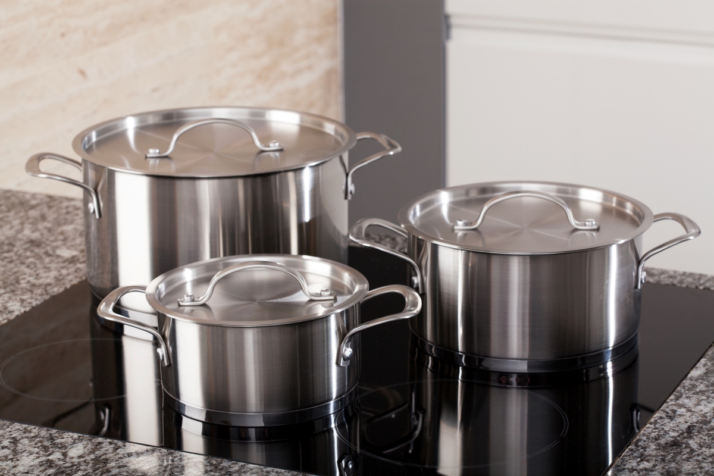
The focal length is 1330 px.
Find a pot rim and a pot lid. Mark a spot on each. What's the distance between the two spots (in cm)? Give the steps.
Pot rim: pixel (199, 114), depth ≈ 128.5 cm
Pot lid: pixel (213, 141), depth ≈ 119.8 cm
Gap across the image ≈ 4.0 cm
Depth gap = 128.5 - 119.8 = 8.7 cm
Distance = sqrt(gap across the image^2 + depth gap^2) = sqrt(4.0^2 + 8.7^2) = 9.6 cm
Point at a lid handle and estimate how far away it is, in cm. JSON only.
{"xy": [257, 265], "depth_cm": 97.5}
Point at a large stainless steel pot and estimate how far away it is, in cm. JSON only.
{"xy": [211, 190], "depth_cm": 107.6}
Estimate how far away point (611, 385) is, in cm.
102.3
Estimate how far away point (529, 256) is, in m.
0.995
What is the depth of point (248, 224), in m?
1.093
